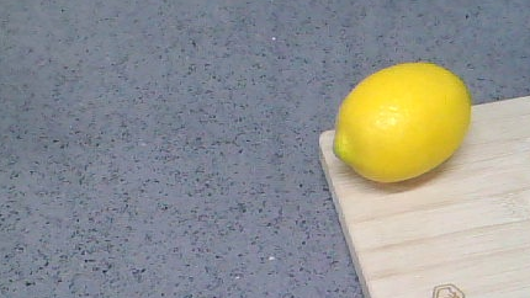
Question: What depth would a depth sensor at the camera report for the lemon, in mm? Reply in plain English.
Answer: Maybe 333 millimetres.

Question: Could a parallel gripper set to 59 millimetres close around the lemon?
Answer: No.

